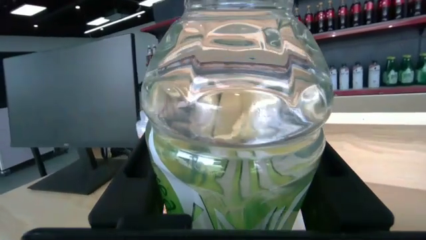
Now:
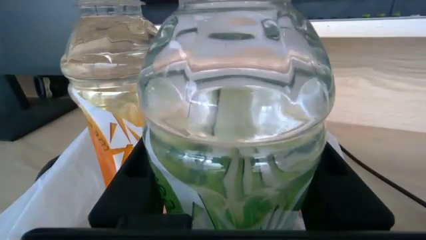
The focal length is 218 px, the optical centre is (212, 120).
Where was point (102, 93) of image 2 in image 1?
hidden
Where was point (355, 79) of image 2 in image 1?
[340, 143]
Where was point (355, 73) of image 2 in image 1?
[339, 138]
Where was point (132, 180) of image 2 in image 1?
on the gripper
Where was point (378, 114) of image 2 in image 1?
[366, 171]
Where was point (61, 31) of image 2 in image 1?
[123, 117]
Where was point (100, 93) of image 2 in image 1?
hidden
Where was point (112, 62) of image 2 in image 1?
hidden
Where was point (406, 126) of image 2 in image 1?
[393, 182]
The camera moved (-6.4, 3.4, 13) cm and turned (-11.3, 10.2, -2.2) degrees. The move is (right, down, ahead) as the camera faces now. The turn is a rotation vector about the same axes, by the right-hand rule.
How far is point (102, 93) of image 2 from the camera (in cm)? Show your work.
Same point in image 1: hidden, so can't triangulate
Estimated depth ~ 12.6 cm
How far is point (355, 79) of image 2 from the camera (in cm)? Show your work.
Same point in image 1: (340, 143)
Lens distortion: small
With the camera's turn undone = (340, 143) rotated by (11.3, -10.2, 2.2) degrees = (292, 103)
Shift in x = 292 - 355 = -63 px
Pixels from centre = 292 - 212 = 80 px
Depth = (focal length * move right - pixels from centre * move ahead) / shift = (218 * (-6.4) - 80 * 13) / (-63) = (-1395.2 - 1040) / (-63) = -2435.2 / (-63) = 38.7 cm
